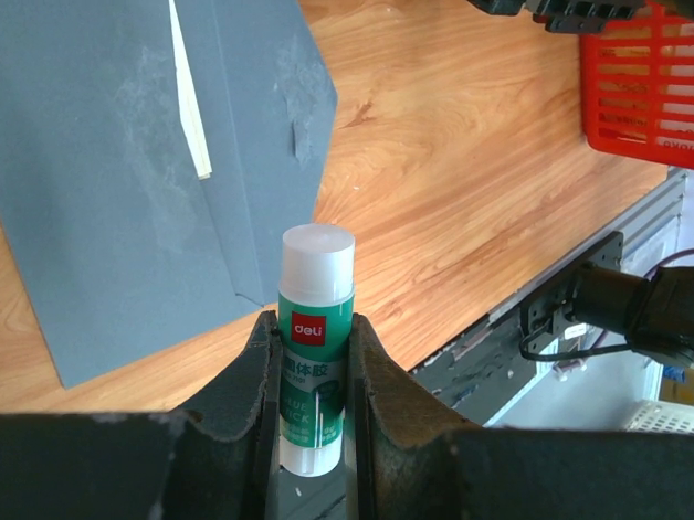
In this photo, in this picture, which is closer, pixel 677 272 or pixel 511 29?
pixel 511 29

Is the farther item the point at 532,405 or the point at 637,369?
the point at 637,369

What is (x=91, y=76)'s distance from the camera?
0.629 feet

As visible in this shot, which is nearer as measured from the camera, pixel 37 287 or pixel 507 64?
pixel 37 287

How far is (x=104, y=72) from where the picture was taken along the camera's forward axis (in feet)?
0.639

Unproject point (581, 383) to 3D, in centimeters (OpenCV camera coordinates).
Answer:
(29.8, 15.8, 61.9)

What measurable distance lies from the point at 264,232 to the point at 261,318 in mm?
133

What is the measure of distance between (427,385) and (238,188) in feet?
0.797

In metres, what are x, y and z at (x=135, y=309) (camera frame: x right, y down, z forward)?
(-0.103, 0.024, 0.227)

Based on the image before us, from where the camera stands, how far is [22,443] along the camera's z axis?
0.031 meters

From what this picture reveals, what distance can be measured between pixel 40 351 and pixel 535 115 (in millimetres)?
399

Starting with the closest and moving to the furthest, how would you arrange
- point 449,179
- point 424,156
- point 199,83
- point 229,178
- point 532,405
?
point 199,83 < point 229,178 < point 424,156 < point 449,179 < point 532,405

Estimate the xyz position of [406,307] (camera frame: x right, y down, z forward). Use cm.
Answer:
(4.4, 3.6, 36.4)

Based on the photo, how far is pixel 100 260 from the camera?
0.211 meters

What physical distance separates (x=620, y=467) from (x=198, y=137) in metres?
0.226

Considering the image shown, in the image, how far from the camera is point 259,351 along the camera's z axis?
10.6 centimetres

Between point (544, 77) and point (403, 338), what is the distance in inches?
9.79

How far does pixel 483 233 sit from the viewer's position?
16.00 inches

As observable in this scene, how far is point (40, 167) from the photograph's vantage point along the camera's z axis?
188 mm

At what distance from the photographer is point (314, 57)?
24.9cm

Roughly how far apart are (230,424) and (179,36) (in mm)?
197

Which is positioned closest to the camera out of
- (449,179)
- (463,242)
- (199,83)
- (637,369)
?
(199,83)

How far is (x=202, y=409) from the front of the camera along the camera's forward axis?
76 millimetres
